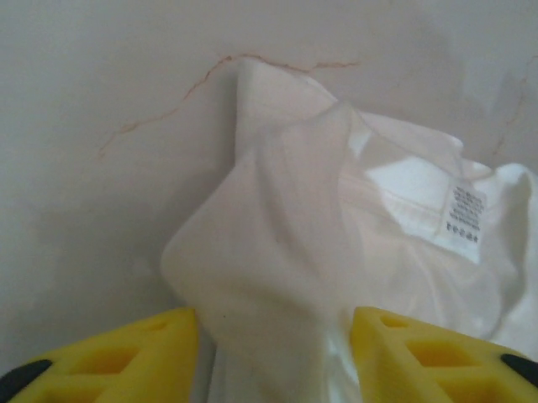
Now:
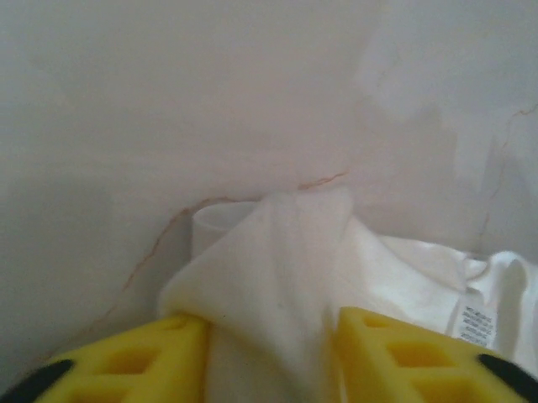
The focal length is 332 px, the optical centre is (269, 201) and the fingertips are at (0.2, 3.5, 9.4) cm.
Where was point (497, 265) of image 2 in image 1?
[505, 176]
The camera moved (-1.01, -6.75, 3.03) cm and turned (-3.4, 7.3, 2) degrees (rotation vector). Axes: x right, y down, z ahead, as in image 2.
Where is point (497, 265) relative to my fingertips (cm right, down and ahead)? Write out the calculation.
Match in image 1: (505, 176)
Lens distortion: small
With the camera's turn undone = (505, 176) rotated by (3.4, -7.3, -2) degrees = (446, 152)
Disparity in y = 152 - 265 = -113 px
Pixels from centre = 152 - 201 = -49 px
Depth = (focal length * move down - pixels from centre * move ahead) / disparity = (332 * (-6.75) - (-49) * 3.03) / (-113) = (-2241 - (-148.47)) / (-113) = -2092.53 / (-113) = 18.5 cm
Right of the camera ~ 12.9 cm
Down from the camera ~ 3.7 cm
Offset = (right, down, depth) - fingertips = (12.9, 3.7, 18.5) - (0.2, 3.5, 9.4) = (12.7, 0.2, 9.1) cm
Between the fingers? no
